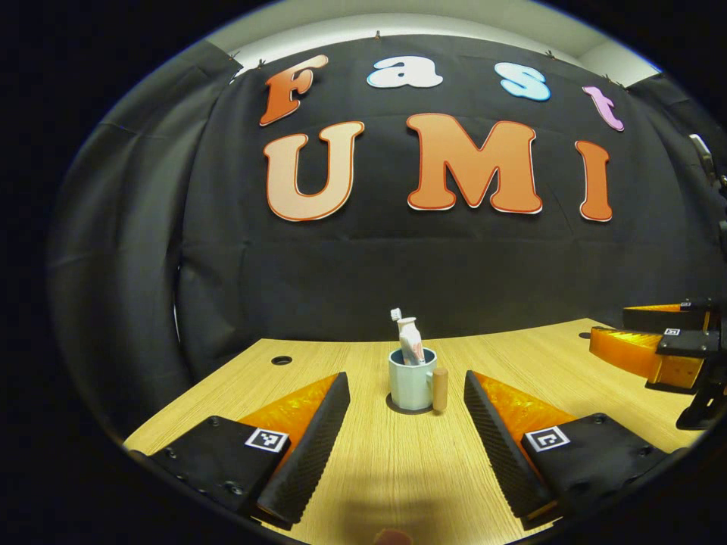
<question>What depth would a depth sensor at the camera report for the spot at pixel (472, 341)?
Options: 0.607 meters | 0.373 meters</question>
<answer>0.607 meters</answer>
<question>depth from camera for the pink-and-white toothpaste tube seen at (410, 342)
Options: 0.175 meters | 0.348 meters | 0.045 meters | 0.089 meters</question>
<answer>0.348 meters</answer>
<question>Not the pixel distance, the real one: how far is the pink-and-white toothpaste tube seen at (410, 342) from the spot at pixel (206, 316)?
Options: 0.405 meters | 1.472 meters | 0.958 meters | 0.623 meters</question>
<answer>0.623 meters</answer>
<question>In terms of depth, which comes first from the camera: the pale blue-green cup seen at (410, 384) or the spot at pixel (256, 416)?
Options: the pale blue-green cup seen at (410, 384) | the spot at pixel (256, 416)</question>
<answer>the spot at pixel (256, 416)</answer>
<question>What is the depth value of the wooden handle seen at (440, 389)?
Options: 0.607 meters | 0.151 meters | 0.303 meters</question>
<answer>0.303 meters</answer>
